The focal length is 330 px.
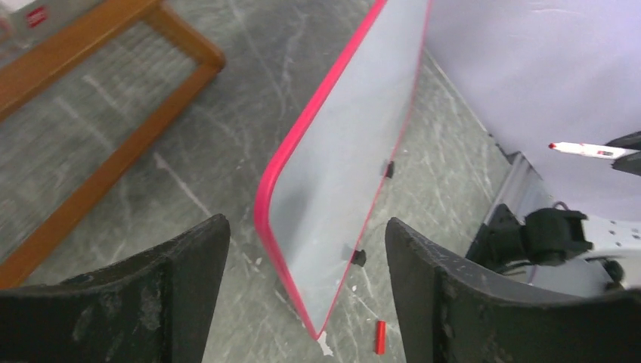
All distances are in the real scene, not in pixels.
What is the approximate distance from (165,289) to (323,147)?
0.129m

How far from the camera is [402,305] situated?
0.386ft

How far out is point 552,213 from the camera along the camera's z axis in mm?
506

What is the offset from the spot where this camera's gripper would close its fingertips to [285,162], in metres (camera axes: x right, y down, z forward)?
(-0.010, -0.027, 0.002)

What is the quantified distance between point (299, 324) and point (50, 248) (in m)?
0.271

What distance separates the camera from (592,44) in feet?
1.922

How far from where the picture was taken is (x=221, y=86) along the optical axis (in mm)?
446

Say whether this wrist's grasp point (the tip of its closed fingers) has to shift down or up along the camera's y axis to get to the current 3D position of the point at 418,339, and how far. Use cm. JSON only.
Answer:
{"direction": "down", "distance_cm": 3.0}

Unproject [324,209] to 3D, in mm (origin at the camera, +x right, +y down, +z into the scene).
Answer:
(4, 19, 241)

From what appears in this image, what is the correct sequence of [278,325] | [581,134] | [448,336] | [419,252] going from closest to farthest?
[448,336] → [419,252] → [278,325] → [581,134]

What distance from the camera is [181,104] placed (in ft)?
1.279

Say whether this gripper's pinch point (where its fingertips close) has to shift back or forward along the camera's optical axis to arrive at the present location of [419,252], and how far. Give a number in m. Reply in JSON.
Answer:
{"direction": "back", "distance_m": 0.050}

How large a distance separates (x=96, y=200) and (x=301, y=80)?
0.330 meters

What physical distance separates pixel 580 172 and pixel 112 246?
0.899m

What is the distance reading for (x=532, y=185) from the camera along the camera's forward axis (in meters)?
0.767

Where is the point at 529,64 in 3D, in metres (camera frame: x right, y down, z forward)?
(0.432, -0.245, 0.664)

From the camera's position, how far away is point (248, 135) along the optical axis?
17.48 inches

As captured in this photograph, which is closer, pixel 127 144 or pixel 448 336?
pixel 448 336

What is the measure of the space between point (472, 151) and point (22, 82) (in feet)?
2.322

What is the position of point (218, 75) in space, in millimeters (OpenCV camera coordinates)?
(-139, -150, 449)

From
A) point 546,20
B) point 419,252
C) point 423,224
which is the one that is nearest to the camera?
point 419,252

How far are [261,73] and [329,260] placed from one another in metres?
0.310

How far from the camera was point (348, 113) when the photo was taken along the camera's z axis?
0.225m

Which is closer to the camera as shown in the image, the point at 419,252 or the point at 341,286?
the point at 419,252

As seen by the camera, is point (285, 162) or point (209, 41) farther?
point (209, 41)

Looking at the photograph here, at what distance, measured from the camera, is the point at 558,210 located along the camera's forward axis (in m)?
0.509

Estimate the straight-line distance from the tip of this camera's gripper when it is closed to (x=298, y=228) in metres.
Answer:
0.048
